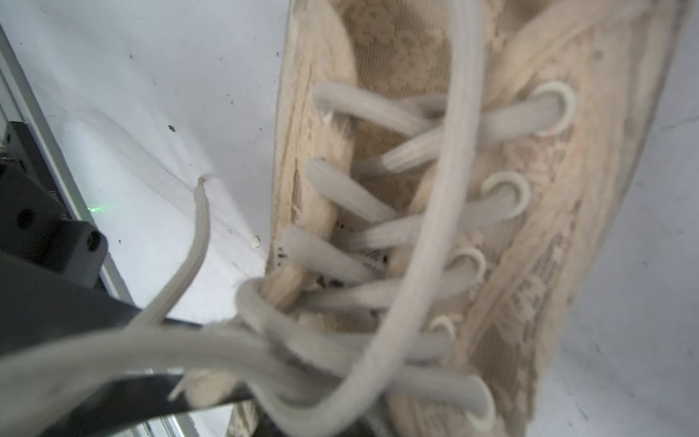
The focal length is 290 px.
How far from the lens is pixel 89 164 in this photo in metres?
0.227

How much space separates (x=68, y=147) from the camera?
0.239 m

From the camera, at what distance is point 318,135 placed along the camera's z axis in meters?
0.072

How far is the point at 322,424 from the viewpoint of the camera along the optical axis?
55 mm

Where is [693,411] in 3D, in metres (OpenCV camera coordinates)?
(0.101, 0.053, 0.085)

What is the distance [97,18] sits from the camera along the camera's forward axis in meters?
0.196

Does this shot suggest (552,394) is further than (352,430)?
Yes

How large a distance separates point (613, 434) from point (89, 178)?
330 mm

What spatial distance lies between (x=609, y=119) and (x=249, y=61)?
14.1 centimetres

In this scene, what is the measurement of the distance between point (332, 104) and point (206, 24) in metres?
0.128

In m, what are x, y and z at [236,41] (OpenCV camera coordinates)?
(-0.055, -0.081, 0.143)

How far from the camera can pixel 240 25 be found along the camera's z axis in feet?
0.459

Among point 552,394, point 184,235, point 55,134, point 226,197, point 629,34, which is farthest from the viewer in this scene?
point 55,134

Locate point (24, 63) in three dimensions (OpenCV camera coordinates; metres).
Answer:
(-0.281, -0.126, 0.257)

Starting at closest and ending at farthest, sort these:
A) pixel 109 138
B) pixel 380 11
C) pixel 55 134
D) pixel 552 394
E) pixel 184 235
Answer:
pixel 380 11 → pixel 552 394 → pixel 184 235 → pixel 109 138 → pixel 55 134

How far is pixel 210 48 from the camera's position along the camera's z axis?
15.1cm

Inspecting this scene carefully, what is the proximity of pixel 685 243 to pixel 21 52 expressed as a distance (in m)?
0.441

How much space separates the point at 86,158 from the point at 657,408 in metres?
0.341

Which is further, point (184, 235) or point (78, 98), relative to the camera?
point (78, 98)

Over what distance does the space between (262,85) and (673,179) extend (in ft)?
0.501

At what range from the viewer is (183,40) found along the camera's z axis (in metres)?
0.160

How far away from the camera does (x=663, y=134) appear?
0.078 m

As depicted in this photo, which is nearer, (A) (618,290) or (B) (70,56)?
(A) (618,290)
